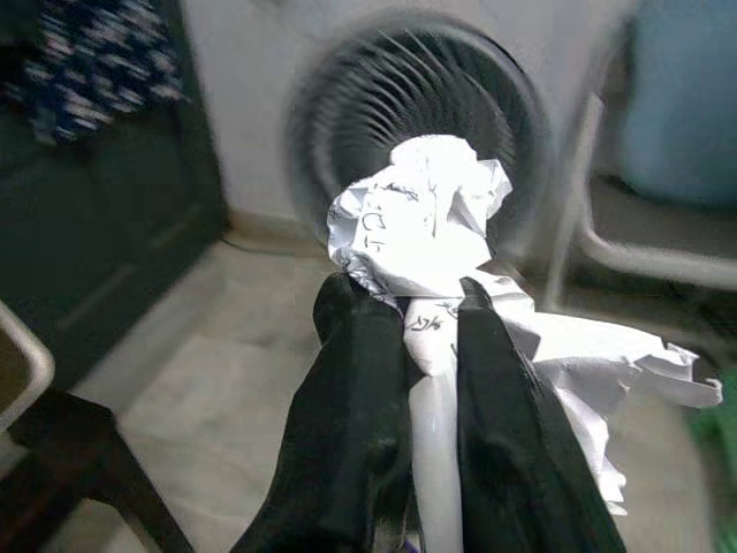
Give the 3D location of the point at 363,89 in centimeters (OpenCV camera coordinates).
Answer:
(-0.2, -17.0, 43.1)

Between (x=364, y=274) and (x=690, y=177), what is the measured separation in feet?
3.360

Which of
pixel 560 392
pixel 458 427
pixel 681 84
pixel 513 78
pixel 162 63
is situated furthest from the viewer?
pixel 162 63

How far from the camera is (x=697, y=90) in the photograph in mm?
844

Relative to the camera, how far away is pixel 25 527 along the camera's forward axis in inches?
17.61

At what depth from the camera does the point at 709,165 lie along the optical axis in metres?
0.868

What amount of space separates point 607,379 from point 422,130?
38.7 cm

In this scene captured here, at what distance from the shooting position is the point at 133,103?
3.412 ft

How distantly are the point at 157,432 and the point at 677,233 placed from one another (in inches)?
42.17

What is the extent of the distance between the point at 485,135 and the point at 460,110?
1.31 inches

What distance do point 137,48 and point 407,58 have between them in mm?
838

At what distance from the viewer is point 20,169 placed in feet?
2.884

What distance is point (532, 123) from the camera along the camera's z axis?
0.419m

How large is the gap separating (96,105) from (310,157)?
0.707 metres

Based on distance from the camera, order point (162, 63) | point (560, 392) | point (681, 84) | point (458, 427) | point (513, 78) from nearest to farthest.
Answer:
point (458, 427), point (560, 392), point (513, 78), point (681, 84), point (162, 63)

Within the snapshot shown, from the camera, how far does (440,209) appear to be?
9.5 cm

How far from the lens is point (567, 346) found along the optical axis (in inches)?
3.48

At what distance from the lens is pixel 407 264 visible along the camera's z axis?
0.081m

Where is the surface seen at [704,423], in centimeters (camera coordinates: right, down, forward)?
(64.2, 28.2, 88.8)

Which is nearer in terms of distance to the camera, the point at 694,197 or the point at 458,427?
the point at 458,427

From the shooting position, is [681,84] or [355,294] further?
[681,84]

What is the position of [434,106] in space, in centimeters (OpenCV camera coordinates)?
(6.3, -15.3, 42.9)
